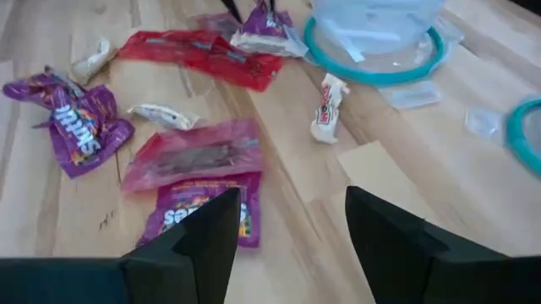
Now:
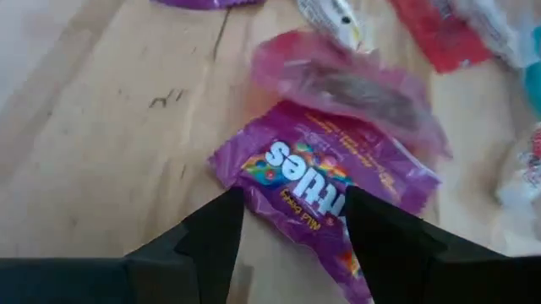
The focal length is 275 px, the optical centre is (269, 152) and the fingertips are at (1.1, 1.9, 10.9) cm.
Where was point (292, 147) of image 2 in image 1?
[175, 207]
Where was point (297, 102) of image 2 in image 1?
[161, 185]
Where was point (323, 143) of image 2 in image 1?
[189, 194]
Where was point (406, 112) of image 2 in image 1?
[226, 152]
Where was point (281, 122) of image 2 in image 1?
[165, 200]
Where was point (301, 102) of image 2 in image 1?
[162, 184]
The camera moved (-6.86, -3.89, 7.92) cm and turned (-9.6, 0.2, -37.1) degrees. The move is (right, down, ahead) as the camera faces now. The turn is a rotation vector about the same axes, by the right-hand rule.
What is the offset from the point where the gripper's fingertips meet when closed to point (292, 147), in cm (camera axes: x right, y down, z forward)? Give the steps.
In image 1: (175, 207)
Lens distortion: small
Without the rotation = (175, 207) rotated by (9.6, -0.2, 37.1) degrees = (174, 96)
Disparity in x = 174 - 292 = -118 px
Pixels from centre = 174 - 269 = -95 px
Depth = (focal length * move right - pixels from centre * move ahead) / disparity = (275 * (-6.86) - (-95) * 7.92) / (-118) = (-1886.5 - (-752.4)) / (-118) = -1134.1 / (-118) = 9.6 cm
Right of the camera = (x - centre x) * depth / focal length = (292 - 269) * 9.6 / 275 = 0.8 cm
Down from the camera = (y - centre y) * depth / focal length = (147 - 152) * 9.6 / 275 = -0.2 cm
From the fingertips = (right, down, depth) - fingertips = (0.8, -0.2, 9.6) - (1.1, 1.9, 10.9) = (-0.3, -2.1, -1.3) cm
Between the fingers? no
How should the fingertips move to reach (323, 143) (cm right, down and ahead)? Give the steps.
In image 1: (189, 194)
Lens distortion: small
Without the rotation = (189, 194) rotated by (9.6, -0.2, 37.1) degrees = (193, 94)
Disparity in x = 193 - 323 = -130 px
Pixels from centre = 193 - 269 = -76 px
Depth = (focal length * move right - pixels from centre * move ahead) / disparity = (275 * (-6.86) - (-76) * 7.92) / (-130) = (-1886.5 - (-601.92)) / (-130) = -1284.58 / (-130) = 9.9 cm
Right of the camera = (x - centre x) * depth / focal length = (323 - 269) * 9.9 / 275 = 1.9 cm
Down from the camera = (y - centre y) * depth / focal length = (143 - 152) * 9.9 / 275 = -0.3 cm
From the fingertips = (right, down, depth) - fingertips = (1.9, -0.3, 9.9) - (1.1, 1.9, 10.9) = (0.8, -2.2, -1.0) cm
Between the fingers? no
